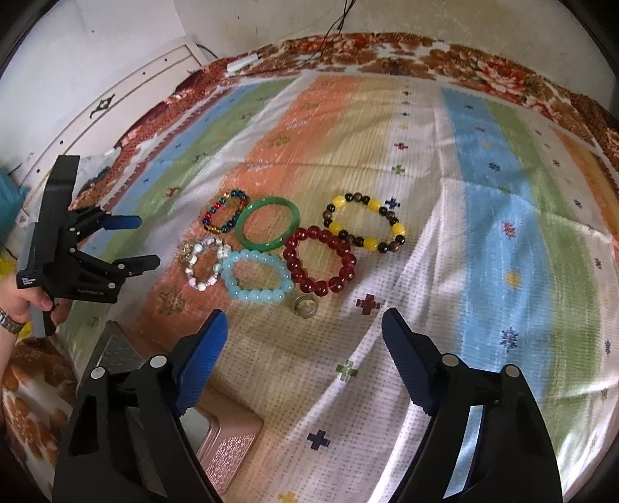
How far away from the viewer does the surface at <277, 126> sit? 0.38 m
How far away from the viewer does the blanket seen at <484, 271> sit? 0.18 m
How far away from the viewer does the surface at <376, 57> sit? 0.54 m
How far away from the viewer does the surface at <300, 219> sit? 0.25 m
